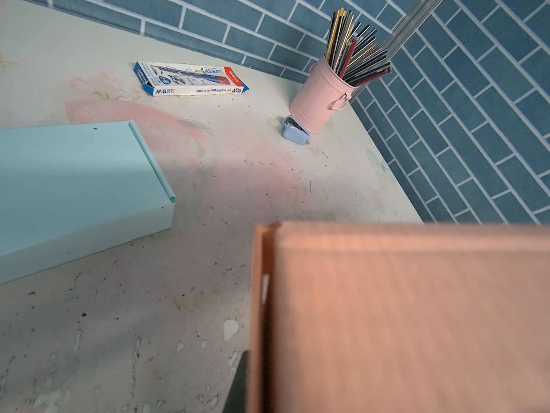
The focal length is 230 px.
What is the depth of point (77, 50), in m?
0.316
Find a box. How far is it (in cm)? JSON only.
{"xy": [49, 194], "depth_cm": 18.9}
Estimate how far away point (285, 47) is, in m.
0.562
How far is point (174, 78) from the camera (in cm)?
36.4
